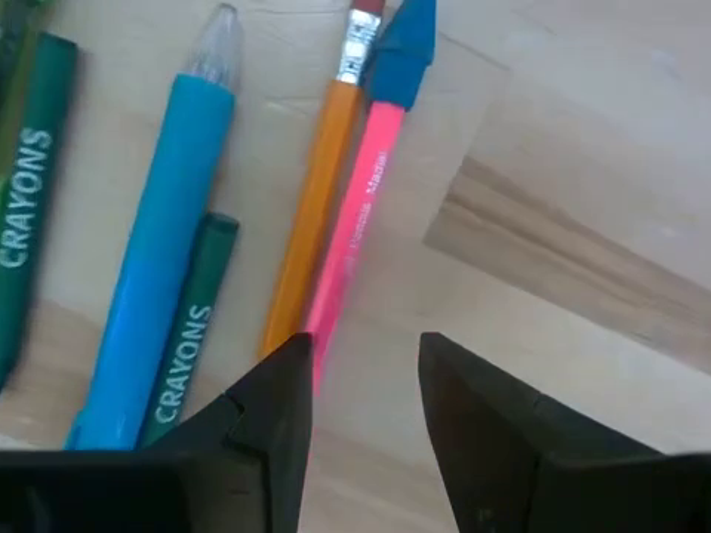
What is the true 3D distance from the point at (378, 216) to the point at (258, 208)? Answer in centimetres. I'd say 2.8 centimetres.
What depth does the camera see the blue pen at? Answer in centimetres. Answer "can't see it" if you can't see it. Close to 10.3 centimetres.
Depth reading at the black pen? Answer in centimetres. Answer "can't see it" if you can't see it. can't see it
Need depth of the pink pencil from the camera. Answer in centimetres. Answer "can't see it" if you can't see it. 10.7 centimetres, roughly.
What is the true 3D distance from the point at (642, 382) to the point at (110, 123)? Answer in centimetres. roughly 14.7 centimetres
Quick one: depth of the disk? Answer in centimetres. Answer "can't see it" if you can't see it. can't see it
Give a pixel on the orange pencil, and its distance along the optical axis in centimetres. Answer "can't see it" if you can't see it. (319, 176), 10.8 centimetres
